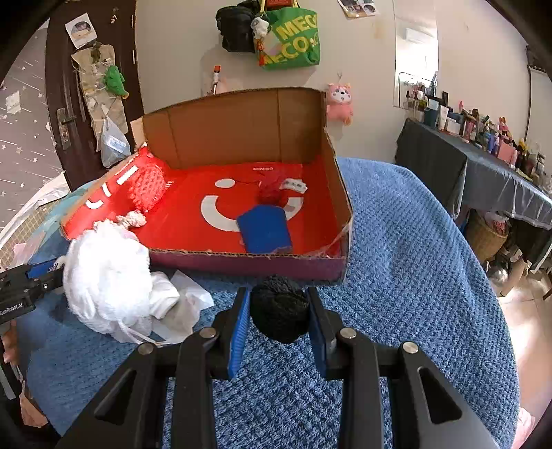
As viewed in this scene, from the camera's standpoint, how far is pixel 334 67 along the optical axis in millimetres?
853

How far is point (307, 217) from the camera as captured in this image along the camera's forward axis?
0.239m

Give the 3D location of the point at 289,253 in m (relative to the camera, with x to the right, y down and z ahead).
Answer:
(0.012, 0.012, 0.190)

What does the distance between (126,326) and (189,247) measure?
0.360 ft

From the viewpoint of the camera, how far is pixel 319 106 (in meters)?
0.282

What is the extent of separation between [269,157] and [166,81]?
54.03 inches

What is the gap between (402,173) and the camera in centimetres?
34.4

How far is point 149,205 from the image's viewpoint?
0.871 feet

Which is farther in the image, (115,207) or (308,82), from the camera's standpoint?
(308,82)

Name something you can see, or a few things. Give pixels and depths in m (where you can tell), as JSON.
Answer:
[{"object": "dark table", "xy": [466, 166]}, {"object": "red yarn ball", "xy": [273, 193], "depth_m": 0.245}, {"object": "black yarn ball", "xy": [279, 311], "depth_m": 0.101}]

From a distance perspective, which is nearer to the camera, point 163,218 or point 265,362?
point 265,362

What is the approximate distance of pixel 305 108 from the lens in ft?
0.952

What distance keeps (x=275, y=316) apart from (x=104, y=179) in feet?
1.155

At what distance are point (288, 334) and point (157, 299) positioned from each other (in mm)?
107

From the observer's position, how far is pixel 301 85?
0.968 metres

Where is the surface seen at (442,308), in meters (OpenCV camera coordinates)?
(0.147, 0.061, 0.138)

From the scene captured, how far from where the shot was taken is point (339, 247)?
0.137 metres

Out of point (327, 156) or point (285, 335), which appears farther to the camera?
point (327, 156)
